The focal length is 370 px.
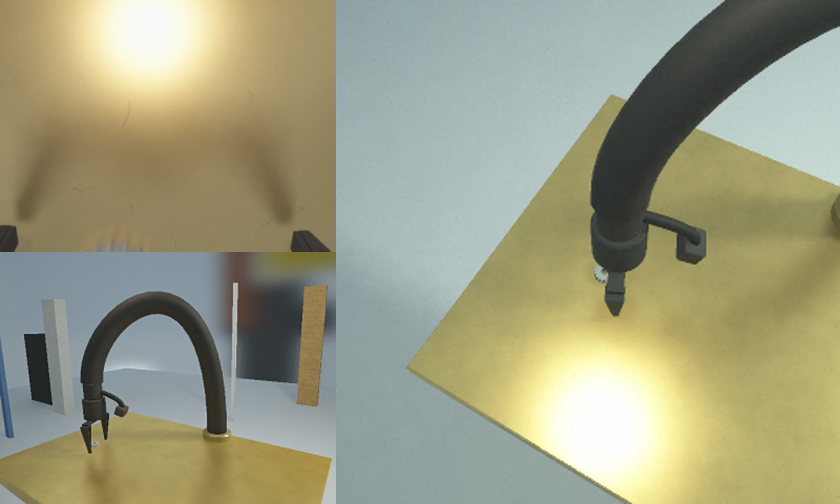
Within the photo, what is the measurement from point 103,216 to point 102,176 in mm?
15

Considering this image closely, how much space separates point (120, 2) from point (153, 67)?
2.0cm

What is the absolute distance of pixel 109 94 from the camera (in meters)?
0.108

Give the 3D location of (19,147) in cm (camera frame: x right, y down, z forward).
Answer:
(-4.7, 0.7, 11.3)

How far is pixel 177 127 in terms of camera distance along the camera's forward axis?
0.112 meters

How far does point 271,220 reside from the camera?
125mm

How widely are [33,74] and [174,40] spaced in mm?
42

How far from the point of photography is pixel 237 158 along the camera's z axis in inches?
4.58

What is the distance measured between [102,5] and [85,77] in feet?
0.068

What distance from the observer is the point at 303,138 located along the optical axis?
115 mm

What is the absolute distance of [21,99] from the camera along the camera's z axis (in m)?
0.107

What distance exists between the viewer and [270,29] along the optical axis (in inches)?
4.05

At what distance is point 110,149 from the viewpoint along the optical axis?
11.4 centimetres

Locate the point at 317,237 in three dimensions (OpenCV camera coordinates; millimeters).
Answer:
(51, 38, 127)

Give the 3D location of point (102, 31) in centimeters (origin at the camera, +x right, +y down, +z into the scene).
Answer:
(-1.8, -2.6, 10.1)

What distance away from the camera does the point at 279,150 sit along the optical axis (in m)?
0.116
